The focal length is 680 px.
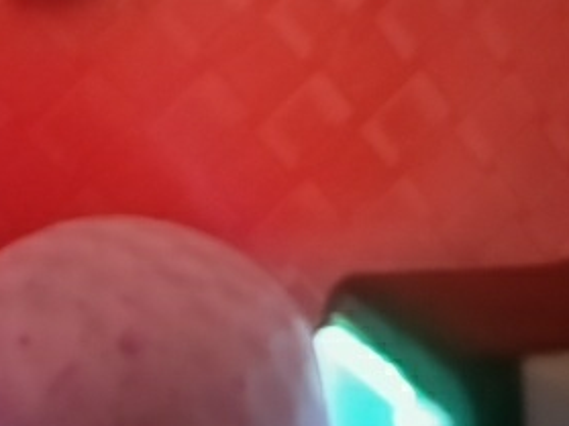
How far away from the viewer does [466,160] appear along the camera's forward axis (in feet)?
0.267

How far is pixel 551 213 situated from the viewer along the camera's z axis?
0.089 meters

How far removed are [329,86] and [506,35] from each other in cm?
2.1

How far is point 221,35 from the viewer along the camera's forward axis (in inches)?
2.56

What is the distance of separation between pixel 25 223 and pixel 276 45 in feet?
0.101

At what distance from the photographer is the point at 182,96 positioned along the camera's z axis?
66mm

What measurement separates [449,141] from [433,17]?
14 mm

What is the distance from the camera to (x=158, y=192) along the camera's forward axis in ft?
0.223

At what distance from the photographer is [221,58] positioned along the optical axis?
0.216 ft

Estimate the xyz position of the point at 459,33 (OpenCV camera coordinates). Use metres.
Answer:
(0.019, -0.019, 0.075)

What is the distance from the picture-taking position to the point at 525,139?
8.3 cm

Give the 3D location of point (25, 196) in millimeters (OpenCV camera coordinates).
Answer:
(-25, -1, 63)

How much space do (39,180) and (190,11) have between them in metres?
0.022

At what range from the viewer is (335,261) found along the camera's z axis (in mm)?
79

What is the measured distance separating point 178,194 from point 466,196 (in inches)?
1.34

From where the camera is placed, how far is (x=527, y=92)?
0.081m

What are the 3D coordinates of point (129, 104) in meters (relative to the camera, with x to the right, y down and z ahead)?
(-0.015, -0.010, 0.064)
